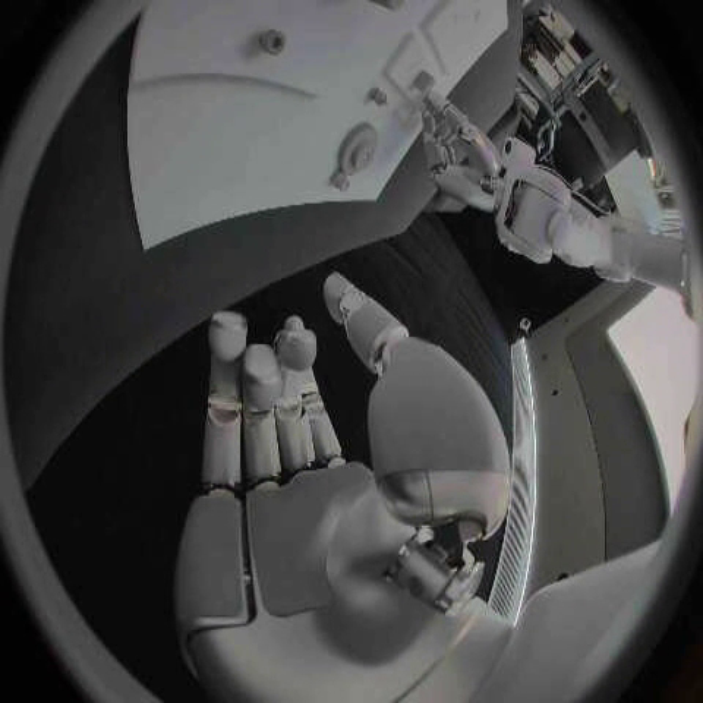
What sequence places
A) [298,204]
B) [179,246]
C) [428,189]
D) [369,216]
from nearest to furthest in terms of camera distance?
[179,246]
[298,204]
[369,216]
[428,189]

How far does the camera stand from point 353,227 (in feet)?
1.346

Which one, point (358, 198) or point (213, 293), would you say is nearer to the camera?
point (213, 293)

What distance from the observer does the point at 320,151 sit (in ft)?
0.571

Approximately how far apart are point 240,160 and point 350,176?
0.175 meters

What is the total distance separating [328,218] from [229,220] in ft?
0.619

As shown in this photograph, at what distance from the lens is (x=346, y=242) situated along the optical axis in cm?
45.3

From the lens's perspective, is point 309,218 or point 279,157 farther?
point 309,218

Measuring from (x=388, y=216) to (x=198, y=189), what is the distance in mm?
505

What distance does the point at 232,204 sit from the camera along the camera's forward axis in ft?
0.489

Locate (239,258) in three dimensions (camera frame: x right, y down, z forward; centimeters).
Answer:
(-13.6, -9.5, 22.1)

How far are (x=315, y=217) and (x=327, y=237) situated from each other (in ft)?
0.276

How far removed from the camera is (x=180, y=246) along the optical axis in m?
0.137

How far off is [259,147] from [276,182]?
4.5cm

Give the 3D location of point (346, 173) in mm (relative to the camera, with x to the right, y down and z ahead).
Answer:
(1, -184, 217)

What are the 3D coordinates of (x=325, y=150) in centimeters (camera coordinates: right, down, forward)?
(-2.3, -18.1, 17.8)

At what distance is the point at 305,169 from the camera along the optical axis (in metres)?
0.182

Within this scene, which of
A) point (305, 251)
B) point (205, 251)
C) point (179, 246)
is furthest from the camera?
point (305, 251)

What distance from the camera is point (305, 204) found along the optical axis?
238 millimetres

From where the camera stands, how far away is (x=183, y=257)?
0.484ft

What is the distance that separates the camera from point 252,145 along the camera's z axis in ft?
0.388

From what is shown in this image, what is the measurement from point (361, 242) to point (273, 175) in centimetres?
37.9

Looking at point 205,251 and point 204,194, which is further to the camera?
point 205,251
